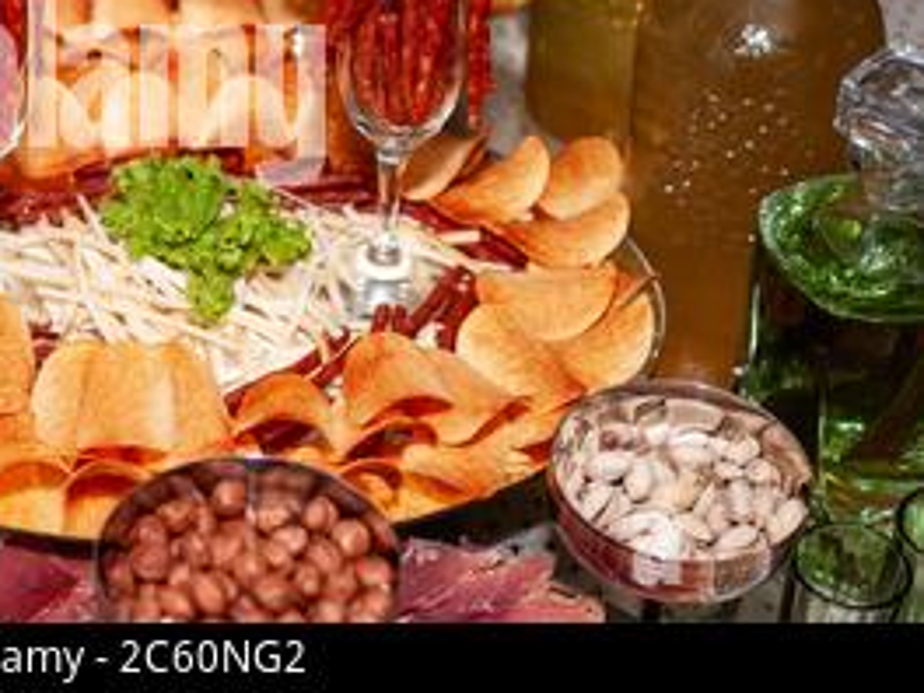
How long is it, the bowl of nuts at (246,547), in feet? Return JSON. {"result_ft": 0.4}
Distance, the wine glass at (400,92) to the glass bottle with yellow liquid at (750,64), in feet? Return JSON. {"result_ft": 0.6}
